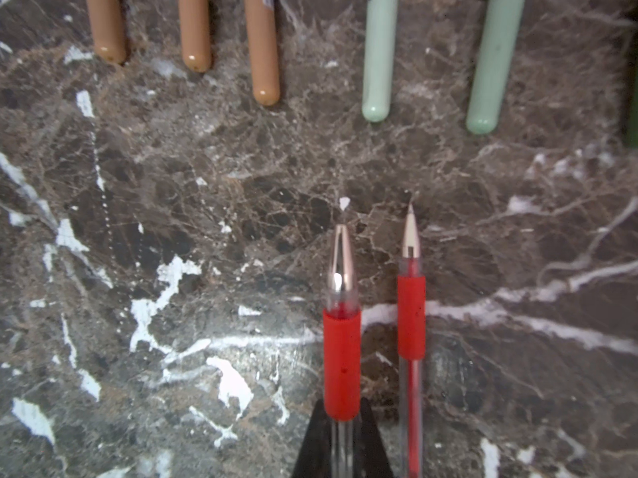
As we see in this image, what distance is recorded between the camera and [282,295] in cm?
11.6

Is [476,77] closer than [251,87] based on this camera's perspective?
Yes

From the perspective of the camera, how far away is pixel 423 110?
0.10m

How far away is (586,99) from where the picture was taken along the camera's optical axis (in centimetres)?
9.0

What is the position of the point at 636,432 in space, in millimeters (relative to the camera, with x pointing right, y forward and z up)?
(124, 95, -70)

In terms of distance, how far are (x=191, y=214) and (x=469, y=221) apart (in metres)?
0.12

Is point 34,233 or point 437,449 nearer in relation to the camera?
point 437,449

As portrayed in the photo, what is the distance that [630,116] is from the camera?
8.7 centimetres

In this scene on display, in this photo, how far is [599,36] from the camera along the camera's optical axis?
8.8 centimetres

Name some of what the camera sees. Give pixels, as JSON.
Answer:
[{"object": "uncapped red pen", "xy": [342, 351]}]

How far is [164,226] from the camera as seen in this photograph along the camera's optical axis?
124mm

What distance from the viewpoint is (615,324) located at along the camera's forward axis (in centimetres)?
9.4

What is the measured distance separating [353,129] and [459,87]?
4.2 cm

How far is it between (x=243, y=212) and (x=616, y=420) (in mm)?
168

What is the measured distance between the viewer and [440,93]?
9.9 cm

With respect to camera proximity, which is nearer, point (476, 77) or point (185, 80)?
point (476, 77)

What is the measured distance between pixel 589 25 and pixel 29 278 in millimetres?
255

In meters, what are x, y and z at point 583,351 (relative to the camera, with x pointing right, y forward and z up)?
(0.103, 0.097, -0.041)
